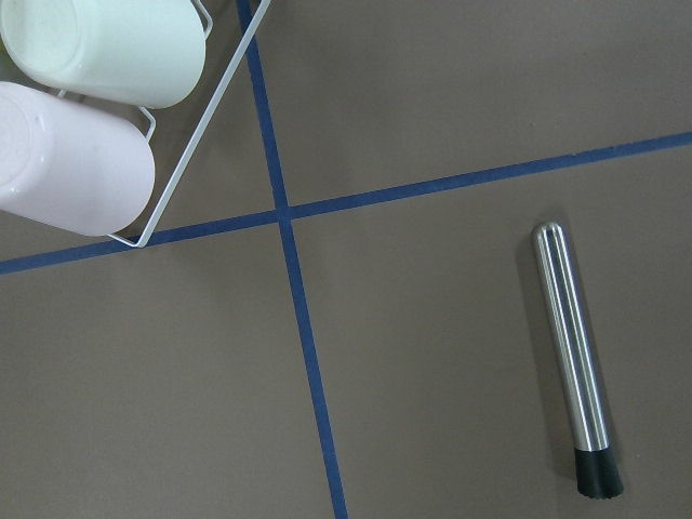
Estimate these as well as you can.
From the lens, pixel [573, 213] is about 39.6 centimeters away.
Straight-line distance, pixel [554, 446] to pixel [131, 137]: 37.6 centimeters.
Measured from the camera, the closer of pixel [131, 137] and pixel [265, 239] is pixel [131, 137].
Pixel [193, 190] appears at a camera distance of 38.8 centimeters.
